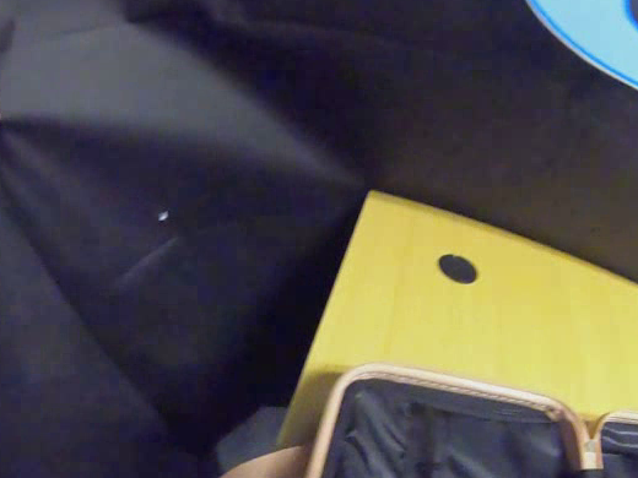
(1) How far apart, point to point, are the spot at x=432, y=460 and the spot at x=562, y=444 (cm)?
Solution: 12.5
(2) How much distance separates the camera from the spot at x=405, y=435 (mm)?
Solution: 240
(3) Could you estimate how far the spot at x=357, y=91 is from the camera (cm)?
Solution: 41.7
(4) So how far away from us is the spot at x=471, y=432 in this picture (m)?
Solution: 0.246
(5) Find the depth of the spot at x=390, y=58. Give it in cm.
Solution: 37.3
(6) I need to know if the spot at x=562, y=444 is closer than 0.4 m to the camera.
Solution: Yes
